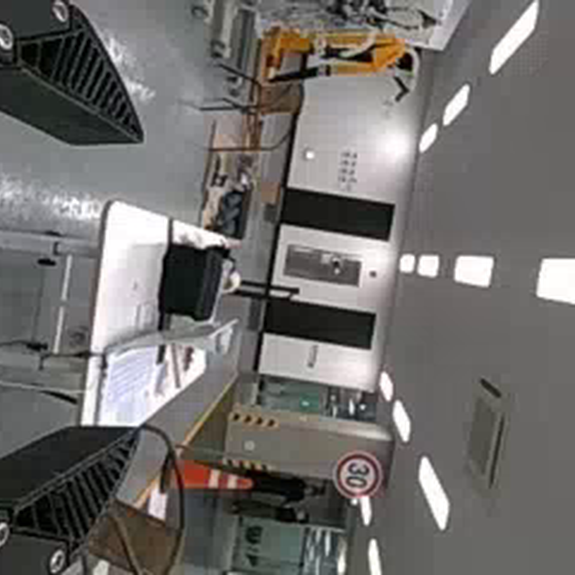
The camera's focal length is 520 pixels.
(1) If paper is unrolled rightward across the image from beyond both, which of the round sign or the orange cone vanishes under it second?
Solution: the round sign
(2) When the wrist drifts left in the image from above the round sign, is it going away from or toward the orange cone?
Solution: toward
